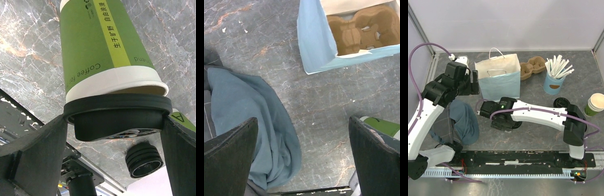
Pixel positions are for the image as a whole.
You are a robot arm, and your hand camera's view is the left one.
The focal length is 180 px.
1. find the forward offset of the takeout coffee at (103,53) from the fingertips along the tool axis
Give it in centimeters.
Around 1.5 centimeters to go.
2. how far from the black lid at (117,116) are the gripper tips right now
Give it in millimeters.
Looks like 41 millimeters.
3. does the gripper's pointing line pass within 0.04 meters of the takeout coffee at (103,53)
no
